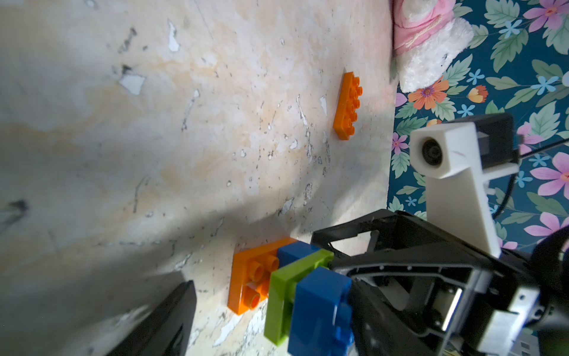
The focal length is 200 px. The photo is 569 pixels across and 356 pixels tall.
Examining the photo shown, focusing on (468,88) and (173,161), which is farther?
(468,88)

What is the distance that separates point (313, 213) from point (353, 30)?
208 millimetres

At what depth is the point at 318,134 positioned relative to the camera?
7.49 inches

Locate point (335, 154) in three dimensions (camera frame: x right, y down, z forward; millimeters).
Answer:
(70, -27, 230)

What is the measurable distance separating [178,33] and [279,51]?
0.231ft

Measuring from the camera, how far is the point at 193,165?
0.093 meters

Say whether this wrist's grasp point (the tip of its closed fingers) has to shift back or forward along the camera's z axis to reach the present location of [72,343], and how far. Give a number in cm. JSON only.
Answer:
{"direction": "back", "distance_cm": 3.0}

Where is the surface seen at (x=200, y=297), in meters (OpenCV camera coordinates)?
(-0.038, 0.058, 0.103)

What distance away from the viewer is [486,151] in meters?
0.116

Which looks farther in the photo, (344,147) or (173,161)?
(344,147)

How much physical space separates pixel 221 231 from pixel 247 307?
4.6 centimetres

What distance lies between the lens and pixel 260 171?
13.0cm

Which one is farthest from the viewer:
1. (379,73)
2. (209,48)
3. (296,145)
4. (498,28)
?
(498,28)

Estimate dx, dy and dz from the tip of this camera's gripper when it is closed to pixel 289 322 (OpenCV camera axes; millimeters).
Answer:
(8, 16, 4)

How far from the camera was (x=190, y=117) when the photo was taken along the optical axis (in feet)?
0.293

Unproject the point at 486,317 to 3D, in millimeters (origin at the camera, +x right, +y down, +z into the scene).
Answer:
(117, 71, 109)

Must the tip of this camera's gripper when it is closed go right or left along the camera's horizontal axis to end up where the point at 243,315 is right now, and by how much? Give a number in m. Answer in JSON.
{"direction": "left", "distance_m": 0.021}

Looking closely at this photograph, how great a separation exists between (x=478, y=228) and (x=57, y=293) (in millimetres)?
217

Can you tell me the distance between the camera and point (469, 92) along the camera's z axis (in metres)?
0.508

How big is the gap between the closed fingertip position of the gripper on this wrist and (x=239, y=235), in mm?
38

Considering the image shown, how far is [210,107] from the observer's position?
97 millimetres

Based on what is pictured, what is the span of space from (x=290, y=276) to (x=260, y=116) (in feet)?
0.290

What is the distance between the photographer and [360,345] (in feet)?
0.280

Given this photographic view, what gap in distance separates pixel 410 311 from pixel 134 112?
0.585ft

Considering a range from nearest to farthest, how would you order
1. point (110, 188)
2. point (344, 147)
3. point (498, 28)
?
point (110, 188) → point (344, 147) → point (498, 28)

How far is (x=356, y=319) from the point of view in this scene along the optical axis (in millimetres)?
89

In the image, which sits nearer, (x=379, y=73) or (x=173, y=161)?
(x=173, y=161)
